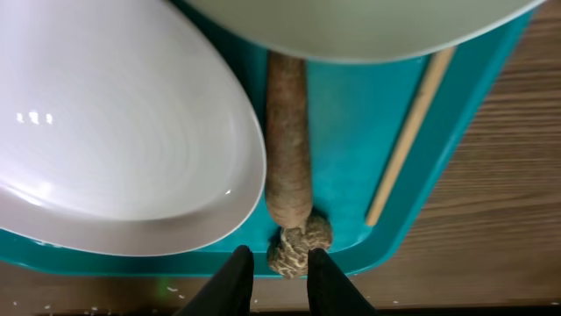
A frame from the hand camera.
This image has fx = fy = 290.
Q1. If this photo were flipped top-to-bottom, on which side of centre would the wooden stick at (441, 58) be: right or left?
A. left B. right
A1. B

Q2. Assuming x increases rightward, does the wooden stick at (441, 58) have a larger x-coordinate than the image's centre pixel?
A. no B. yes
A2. B

